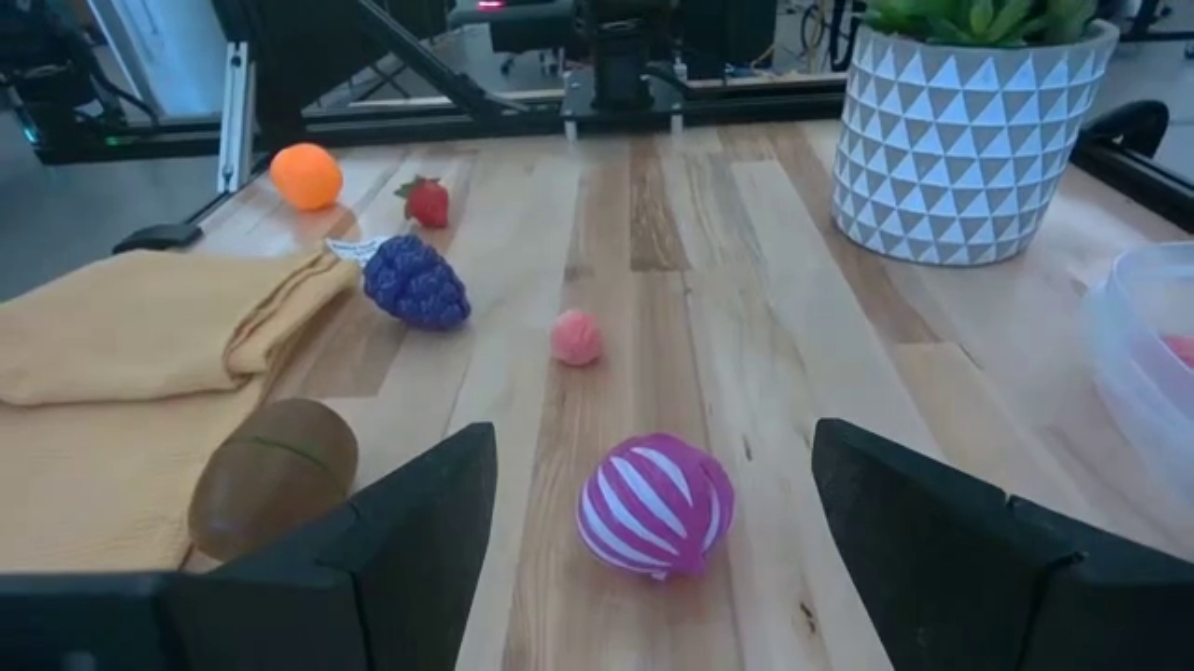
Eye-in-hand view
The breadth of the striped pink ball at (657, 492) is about 4.6 cm.
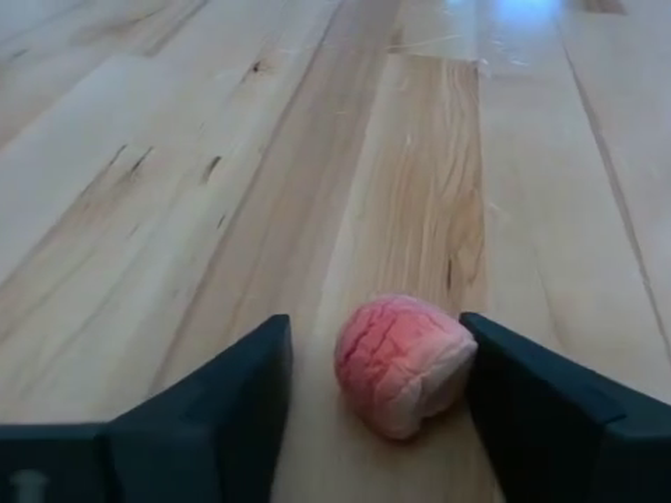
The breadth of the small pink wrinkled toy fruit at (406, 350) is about 2.7 cm.
